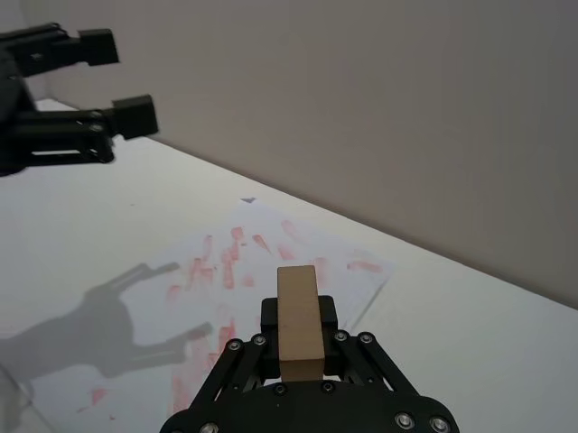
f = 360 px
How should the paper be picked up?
Gently, by an edge.
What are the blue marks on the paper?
The marks on the paper are red or pinkish, not blue.
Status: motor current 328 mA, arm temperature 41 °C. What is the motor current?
328 mA
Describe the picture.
A black gripper holds a tan block above a white surface with a red-smudged sheet of paper, while another black gripper is at the upper left.
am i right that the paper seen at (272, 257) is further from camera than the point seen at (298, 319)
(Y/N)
Y
